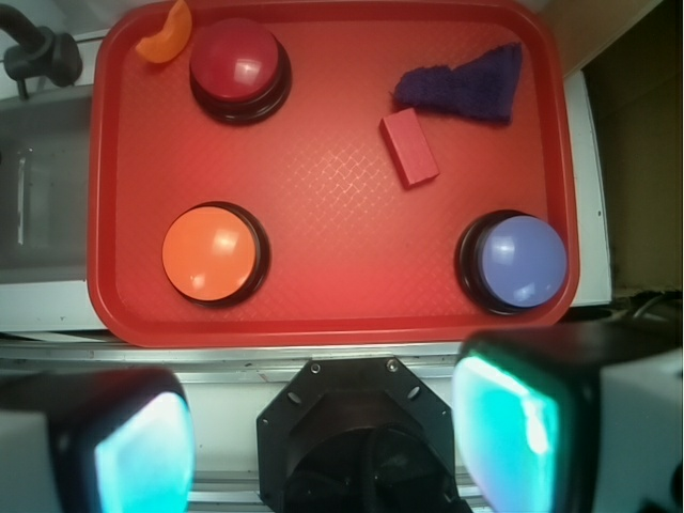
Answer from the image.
Looking at this photo, what's the depth of point x=565, y=237? Use centimetres.
Answer: 27.9
Could you estimate how far point x=141, y=224 is from the camera? Use centimetres.
Answer: 28.4
depth check: point x=324, y=403 beyond point x=270, y=177? True or false?
Answer: False
Let me know the depth of point x=159, y=220. Use centimetres.
Answer: 28.5
If I drew a straight line from point x=565, y=237 to point x=159, y=220, how long would it be? Use centimetres.
Answer: 33.3
Compute the norm of the vector from point x=324, y=403 to point x=405, y=211. Use centimetres.
Answer: 16.3
